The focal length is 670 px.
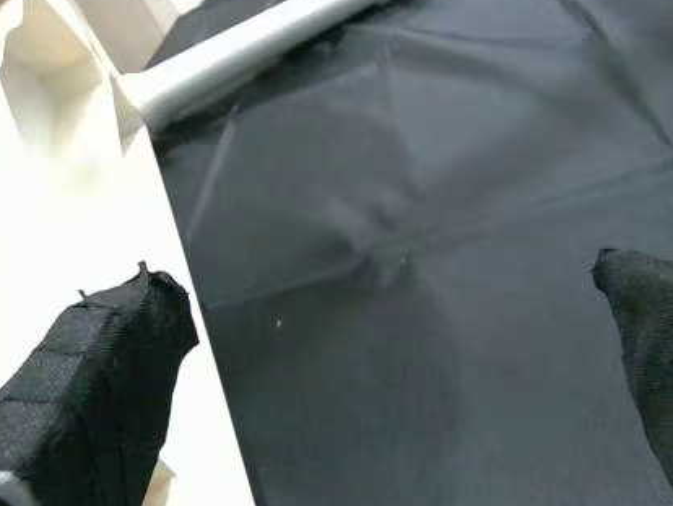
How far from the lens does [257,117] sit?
1.657 feet

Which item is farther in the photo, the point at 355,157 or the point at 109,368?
the point at 355,157

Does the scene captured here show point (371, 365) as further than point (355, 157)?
No

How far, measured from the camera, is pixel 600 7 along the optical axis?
0.44 metres

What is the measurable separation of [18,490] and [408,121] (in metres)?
0.37

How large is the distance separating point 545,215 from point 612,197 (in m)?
0.03

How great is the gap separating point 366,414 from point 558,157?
16.5 cm

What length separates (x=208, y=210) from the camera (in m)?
0.41

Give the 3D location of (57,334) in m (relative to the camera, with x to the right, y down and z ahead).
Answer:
(-0.033, 0.010, 0.080)

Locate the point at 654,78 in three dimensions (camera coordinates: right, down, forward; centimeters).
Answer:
(17.0, -9.3, 34.5)

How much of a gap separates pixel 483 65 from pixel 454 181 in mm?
135

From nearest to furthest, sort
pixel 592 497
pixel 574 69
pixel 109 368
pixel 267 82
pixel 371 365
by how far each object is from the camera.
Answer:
pixel 109 368
pixel 592 497
pixel 371 365
pixel 574 69
pixel 267 82

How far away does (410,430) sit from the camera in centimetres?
23.1

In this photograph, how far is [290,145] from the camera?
447 mm

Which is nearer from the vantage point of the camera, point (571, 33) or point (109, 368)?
point (109, 368)

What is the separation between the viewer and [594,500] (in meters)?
0.19

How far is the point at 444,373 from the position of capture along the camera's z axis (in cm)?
24.5

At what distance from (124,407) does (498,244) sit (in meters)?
0.23

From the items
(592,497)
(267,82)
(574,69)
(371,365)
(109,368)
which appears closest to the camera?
(109,368)

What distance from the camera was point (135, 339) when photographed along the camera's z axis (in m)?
0.08

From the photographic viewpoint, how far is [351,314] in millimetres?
290

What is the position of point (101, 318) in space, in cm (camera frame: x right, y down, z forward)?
(-2.8, 0.8, 8.2)

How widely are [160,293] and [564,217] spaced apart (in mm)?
230
